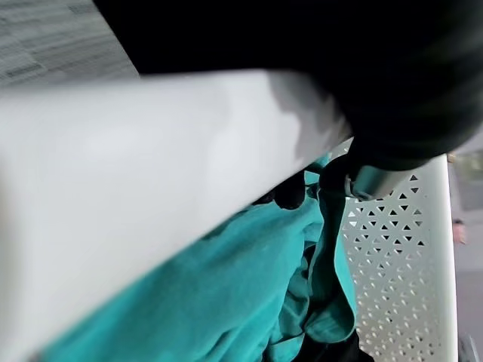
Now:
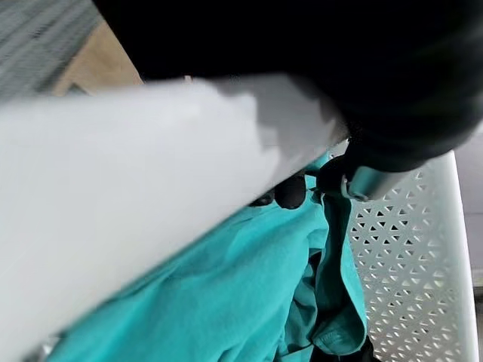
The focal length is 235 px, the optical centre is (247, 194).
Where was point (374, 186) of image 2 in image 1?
on the gripper
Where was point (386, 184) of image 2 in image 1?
on the gripper
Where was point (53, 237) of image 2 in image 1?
out of view
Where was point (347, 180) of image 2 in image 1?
on the gripper
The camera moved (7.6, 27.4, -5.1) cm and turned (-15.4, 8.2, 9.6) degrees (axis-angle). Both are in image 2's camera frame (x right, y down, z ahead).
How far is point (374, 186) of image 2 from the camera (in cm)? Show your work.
Same point in image 1: it moves with the camera, so can't triangulate
Depth ≈ 8.7 cm
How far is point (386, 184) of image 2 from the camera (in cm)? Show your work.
Same point in image 1: it moves with the camera, so can't triangulate
Depth ≈ 8.5 cm
